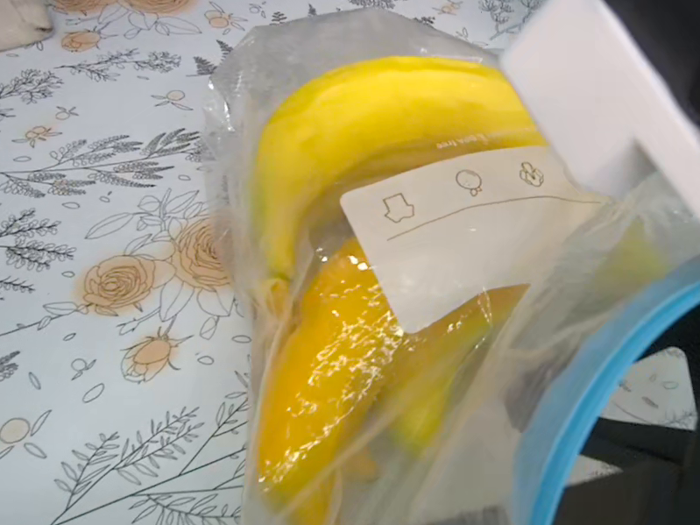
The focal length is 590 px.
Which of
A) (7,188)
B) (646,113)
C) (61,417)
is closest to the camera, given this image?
(646,113)

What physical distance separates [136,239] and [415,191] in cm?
17.0

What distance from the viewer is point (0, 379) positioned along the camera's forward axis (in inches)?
10.81

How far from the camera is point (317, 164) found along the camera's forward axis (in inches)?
8.40

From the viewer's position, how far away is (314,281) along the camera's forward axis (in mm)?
190

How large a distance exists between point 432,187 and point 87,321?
171mm

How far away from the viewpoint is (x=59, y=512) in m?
0.245

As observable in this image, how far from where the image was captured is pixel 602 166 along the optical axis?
74 millimetres

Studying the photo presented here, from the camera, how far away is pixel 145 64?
0.379 m

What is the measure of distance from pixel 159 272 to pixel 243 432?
8.4 cm

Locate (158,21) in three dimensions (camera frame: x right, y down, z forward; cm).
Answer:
(-10.7, -13.6, 40.1)

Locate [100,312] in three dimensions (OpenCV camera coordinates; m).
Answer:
(-0.098, 0.019, 0.289)

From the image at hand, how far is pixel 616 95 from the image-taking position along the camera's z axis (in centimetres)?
7.0

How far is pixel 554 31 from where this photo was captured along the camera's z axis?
7.4 centimetres

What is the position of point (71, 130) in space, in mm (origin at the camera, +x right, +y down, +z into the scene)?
(-132, -63, 349)

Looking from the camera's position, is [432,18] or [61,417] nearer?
[61,417]

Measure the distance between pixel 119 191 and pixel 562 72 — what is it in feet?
0.937

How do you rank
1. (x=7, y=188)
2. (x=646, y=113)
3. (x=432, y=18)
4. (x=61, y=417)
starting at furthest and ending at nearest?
(x=432, y=18), (x=7, y=188), (x=61, y=417), (x=646, y=113)

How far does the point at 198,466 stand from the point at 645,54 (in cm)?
22.7

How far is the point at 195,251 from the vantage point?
307 millimetres

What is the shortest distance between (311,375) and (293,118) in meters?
0.093
